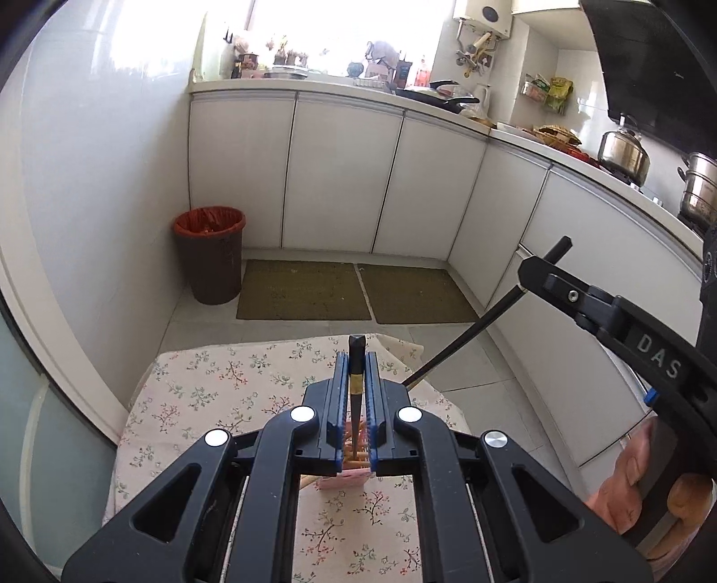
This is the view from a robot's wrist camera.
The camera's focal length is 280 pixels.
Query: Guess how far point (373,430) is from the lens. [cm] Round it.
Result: 8 cm from the camera.
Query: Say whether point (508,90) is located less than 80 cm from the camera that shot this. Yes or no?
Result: no
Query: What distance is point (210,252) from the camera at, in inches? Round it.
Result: It's roughly 31 in from the lens.
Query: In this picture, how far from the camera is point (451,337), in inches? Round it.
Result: The depth is 40 in.
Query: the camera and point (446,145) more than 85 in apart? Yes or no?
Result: no
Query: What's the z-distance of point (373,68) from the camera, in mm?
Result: Close to 1108 mm.
